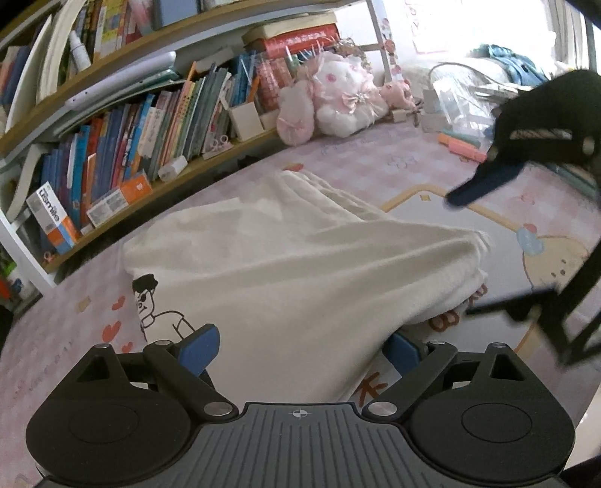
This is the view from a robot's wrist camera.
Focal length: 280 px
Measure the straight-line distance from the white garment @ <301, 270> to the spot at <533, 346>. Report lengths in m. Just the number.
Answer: 0.187
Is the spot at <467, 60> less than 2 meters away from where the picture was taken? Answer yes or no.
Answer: yes
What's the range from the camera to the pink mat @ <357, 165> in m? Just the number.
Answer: 0.396
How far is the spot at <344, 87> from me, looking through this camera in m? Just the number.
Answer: 0.456
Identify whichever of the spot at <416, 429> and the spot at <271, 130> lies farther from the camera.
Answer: spot at <271, 130>
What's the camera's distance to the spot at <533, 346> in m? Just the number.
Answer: 0.137
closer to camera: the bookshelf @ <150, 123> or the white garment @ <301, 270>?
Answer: white garment
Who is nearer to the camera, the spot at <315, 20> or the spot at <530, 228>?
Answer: spot at <530, 228>
